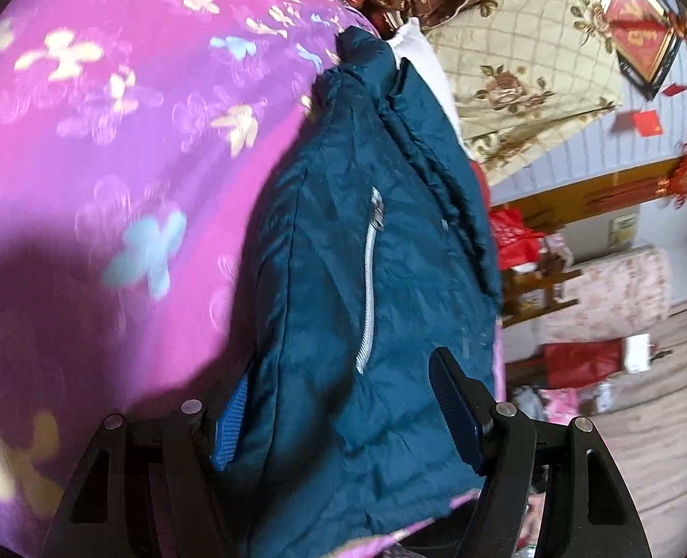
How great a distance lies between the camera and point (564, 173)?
1.193 meters

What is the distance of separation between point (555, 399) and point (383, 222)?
1.608m

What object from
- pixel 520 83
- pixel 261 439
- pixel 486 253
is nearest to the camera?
pixel 261 439

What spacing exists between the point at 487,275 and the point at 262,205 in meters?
0.474

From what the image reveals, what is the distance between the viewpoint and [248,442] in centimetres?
9.0

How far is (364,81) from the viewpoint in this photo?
24.5cm

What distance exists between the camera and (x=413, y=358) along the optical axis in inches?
8.12

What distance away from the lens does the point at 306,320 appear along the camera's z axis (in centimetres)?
12.6

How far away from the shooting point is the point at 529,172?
1262 mm

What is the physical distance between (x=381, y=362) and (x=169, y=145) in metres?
0.173

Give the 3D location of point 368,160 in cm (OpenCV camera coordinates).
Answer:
(2.0, -9.9, 22.7)

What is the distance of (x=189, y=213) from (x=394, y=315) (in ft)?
0.476

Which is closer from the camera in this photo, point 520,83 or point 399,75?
point 399,75

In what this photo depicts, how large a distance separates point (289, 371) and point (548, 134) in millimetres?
1301

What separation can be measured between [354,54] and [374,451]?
0.405m

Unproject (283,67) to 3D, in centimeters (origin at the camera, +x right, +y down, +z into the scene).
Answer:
(-5.3, -18.7, 20.3)

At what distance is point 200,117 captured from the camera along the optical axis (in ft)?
0.421

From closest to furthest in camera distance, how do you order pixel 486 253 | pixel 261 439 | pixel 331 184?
1. pixel 261 439
2. pixel 331 184
3. pixel 486 253

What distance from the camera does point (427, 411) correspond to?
193 mm

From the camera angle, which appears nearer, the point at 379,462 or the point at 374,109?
the point at 379,462

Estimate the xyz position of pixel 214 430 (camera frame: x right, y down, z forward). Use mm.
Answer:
(-36, 42, 67)

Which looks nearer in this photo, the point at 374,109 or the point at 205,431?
the point at 205,431

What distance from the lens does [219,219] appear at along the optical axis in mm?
133
